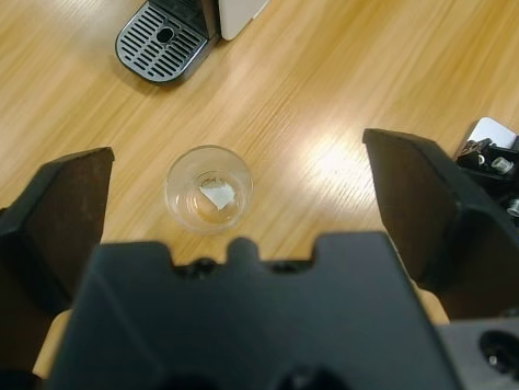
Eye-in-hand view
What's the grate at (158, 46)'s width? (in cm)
It measures about 8.1 cm.
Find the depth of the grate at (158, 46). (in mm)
I'd estimate 342 mm.
